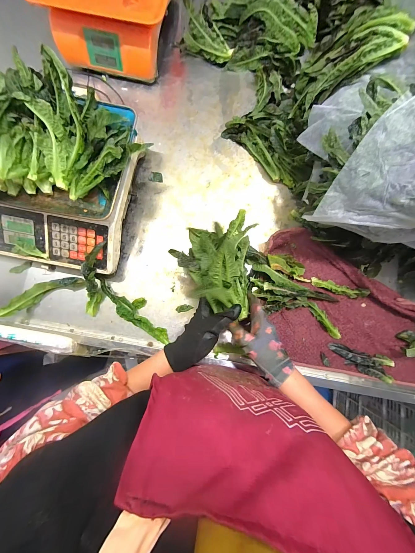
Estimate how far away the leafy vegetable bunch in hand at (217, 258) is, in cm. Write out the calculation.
Endpoints: (240, 209), (240, 320)
Real size ≈ 20.0 cm
Apparent size = 320 − 209 = 111 px
Focal length ≈ 220 px
Distance = focal length × real size / apparent size = 220 × 20.0 / 111 = 39.6 cm
